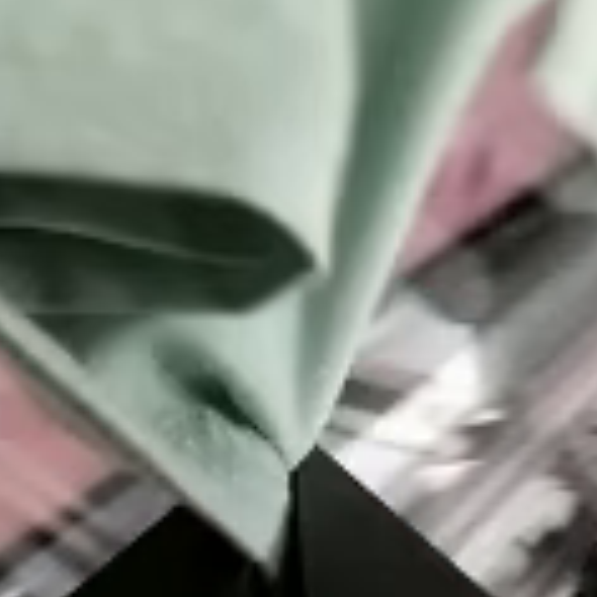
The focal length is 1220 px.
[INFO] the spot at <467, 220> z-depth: 40.9 cm
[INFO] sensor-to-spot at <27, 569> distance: 29.7 cm
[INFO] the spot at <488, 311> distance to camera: 44.5 cm
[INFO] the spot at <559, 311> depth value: 49.9 cm
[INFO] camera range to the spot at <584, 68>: 43.2 cm
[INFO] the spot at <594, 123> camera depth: 45.9 cm
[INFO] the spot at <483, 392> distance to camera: 46.8 cm
